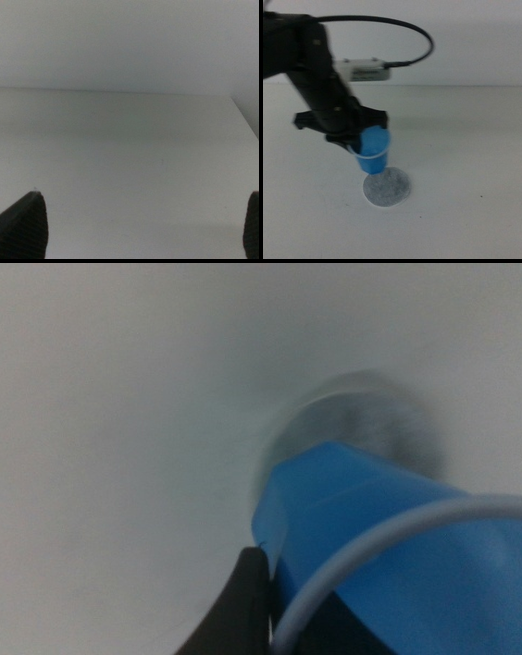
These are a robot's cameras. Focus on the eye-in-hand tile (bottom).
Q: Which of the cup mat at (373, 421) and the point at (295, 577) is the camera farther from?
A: the cup mat at (373, 421)
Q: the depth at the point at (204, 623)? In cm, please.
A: 8.4 centimetres
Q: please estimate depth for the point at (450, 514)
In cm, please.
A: 21.3 centimetres
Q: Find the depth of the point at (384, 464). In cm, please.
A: 21.5 centimetres
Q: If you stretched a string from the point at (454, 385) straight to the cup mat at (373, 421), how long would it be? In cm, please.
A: 4.0 centimetres
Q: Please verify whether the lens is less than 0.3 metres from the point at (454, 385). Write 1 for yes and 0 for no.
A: 1
